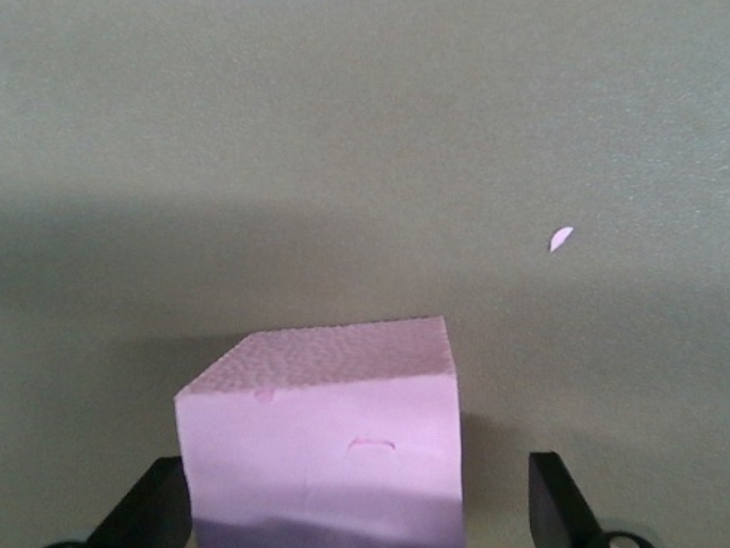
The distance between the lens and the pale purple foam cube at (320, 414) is 0.121 m.
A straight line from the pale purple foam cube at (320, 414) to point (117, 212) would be 0.103 m long.
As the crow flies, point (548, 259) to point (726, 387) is 0.068 m.
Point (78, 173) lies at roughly 0.182 m from the camera.
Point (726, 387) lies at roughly 0.171 m from the camera.
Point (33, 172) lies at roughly 0.183 m from the camera.
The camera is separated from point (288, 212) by 0.177 m.
